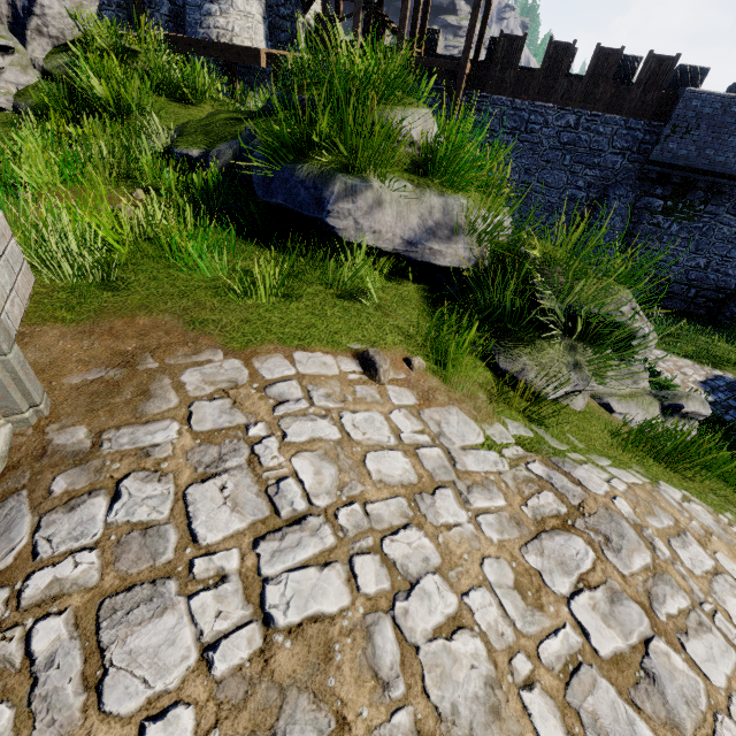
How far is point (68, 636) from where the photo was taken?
1.35 metres

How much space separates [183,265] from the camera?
3389 millimetres

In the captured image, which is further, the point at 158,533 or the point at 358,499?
the point at 358,499

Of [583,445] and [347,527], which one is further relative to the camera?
[583,445]

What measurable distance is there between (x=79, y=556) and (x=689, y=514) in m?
4.05

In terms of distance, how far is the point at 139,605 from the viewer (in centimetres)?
145

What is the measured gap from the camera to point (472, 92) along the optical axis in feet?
57.3

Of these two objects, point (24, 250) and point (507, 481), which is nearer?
point (507, 481)

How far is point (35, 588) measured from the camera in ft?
4.80

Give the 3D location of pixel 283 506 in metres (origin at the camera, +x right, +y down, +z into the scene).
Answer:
(-0.43, 0.70, 1.86)

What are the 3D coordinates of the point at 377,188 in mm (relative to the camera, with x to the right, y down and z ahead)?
(101, -1865, 3812)

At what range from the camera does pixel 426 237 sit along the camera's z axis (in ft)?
13.6

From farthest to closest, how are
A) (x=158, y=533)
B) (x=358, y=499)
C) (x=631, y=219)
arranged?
(x=631, y=219), (x=358, y=499), (x=158, y=533)

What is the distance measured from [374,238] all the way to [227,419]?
2566 millimetres

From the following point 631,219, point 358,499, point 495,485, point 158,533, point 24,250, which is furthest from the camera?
point 631,219

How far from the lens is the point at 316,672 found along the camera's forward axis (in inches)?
54.3

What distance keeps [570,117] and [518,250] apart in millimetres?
17963

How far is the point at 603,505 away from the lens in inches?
97.7

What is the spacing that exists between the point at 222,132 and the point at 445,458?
5.67 metres

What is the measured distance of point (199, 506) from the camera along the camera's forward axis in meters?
1.79

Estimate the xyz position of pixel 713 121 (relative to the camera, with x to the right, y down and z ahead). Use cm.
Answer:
(1417, -1011, 1509)

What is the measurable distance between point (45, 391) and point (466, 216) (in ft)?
12.6

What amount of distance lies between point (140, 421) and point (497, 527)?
2.20 m
